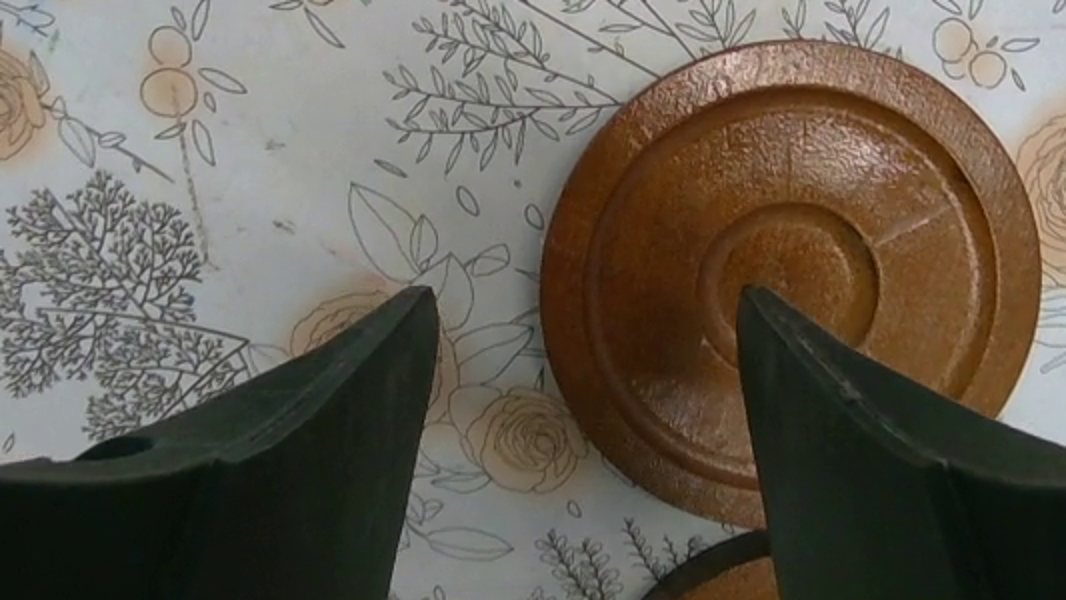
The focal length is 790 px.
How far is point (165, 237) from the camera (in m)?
0.179
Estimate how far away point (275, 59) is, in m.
0.174
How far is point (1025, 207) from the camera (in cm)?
16.7
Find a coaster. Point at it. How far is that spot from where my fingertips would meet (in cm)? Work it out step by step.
Where the fingertips would meet: pixel (585, 306), depth ~ 14.9 cm
Coaster: pixel (813, 171), depth ~ 17.0 cm
Forward = object depth - fingertip depth = 17.0 - 14.9 = 2.1 cm
Right of the fingertips ~ 4.9 cm
Down from the fingertips ~ -2.6 cm
Total distance = sqrt(forward**2 + right**2 + down**2) = sqrt(2.1**2 + 4.9**2 + (-2.6)**2) = 5.9 cm
